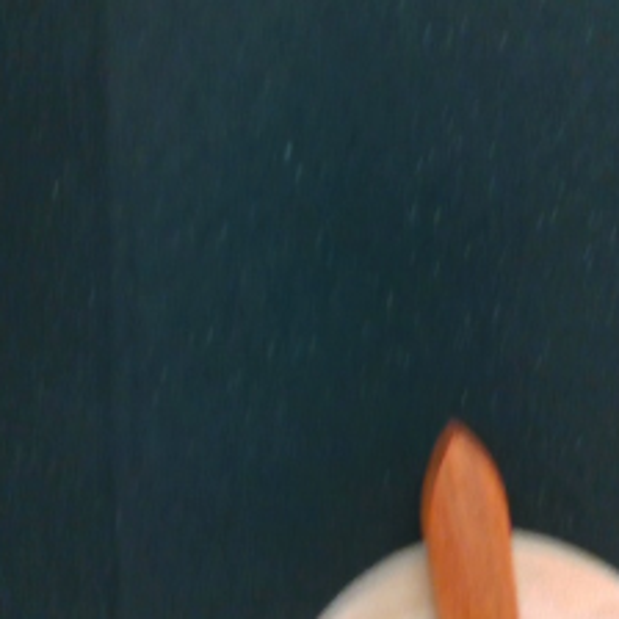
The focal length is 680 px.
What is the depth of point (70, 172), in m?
0.156
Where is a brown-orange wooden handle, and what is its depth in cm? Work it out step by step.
Pixel: (465, 512)
Edge pixels: (424, 525), (509, 518)
Apparent size = sqrt((509 - 424)^2 + (525 - 518)^2) = 85 px
Real size: about 1.8 cm
Depth = focal length * real size / apparent size = 680 * 1.8 / 85 = 14.4 cm
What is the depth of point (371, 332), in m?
0.159
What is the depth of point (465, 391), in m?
0.159
